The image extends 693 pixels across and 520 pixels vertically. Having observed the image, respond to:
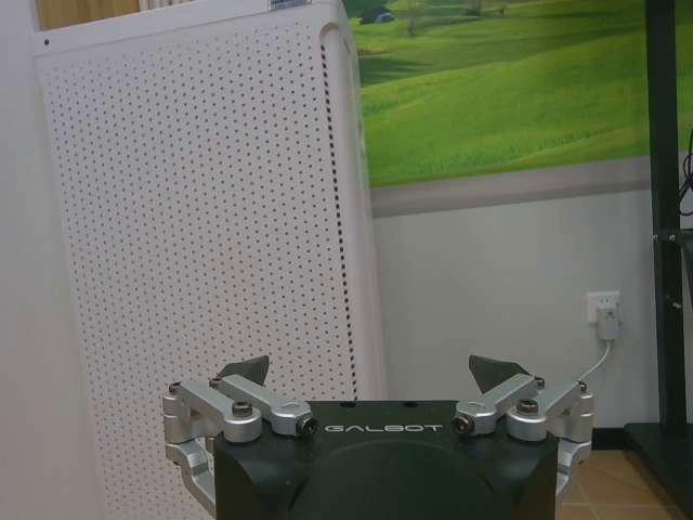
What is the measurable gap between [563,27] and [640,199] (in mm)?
484

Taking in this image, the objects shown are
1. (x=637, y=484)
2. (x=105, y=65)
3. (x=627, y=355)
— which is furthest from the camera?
(x=627, y=355)

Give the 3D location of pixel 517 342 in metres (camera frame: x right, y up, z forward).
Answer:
(0.469, -0.212, 1.183)

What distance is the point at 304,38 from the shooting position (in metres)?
0.671

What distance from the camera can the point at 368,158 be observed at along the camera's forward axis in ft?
3.943

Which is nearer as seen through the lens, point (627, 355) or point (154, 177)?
point (154, 177)

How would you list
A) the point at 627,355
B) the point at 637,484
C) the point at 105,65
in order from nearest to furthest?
1. the point at 105,65
2. the point at 637,484
3. the point at 627,355

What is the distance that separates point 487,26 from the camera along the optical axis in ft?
3.653

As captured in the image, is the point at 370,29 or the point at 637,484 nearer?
the point at 637,484

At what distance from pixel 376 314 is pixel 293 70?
485mm

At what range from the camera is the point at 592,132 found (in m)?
1.094

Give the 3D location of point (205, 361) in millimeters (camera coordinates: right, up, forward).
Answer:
(-253, -168, 754)

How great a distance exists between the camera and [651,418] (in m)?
1.137

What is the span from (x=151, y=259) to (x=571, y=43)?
3.689 feet

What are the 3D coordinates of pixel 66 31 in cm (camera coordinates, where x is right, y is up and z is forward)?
(-48.9, 40.7, 73.4)

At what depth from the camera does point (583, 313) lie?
1.144 meters

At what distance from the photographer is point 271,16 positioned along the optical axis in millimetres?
676

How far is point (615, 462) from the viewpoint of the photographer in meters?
1.102

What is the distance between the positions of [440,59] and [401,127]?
204 mm

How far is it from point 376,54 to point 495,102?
1.147ft

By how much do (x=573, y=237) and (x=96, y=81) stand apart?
3.721 feet

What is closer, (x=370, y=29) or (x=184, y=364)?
(x=184, y=364)

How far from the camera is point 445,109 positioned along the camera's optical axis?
1154mm
